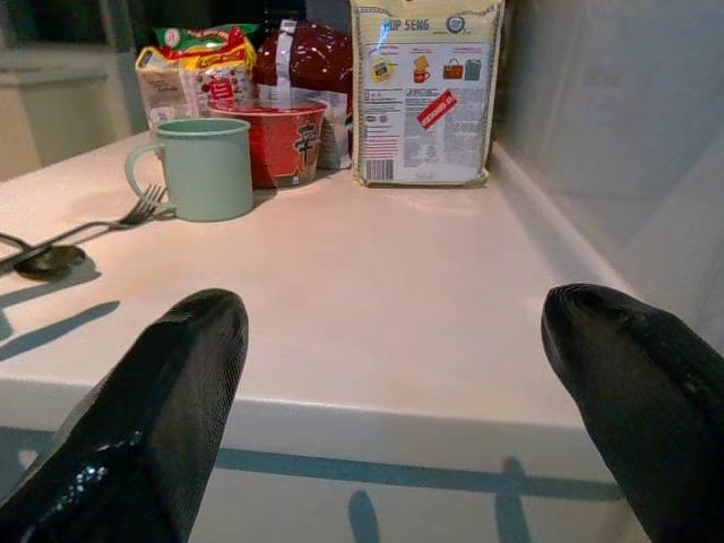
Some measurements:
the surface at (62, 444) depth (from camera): 5.7 centimeters
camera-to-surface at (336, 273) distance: 33.4 centimeters
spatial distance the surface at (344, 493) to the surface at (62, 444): 22.2 centimeters
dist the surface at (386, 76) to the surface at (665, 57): 29.7 centimeters
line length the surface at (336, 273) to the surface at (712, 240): 22.0 centimeters
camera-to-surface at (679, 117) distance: 20.4 centimeters
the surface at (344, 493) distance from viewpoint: 25.2 centimeters
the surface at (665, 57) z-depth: 21.4 centimeters
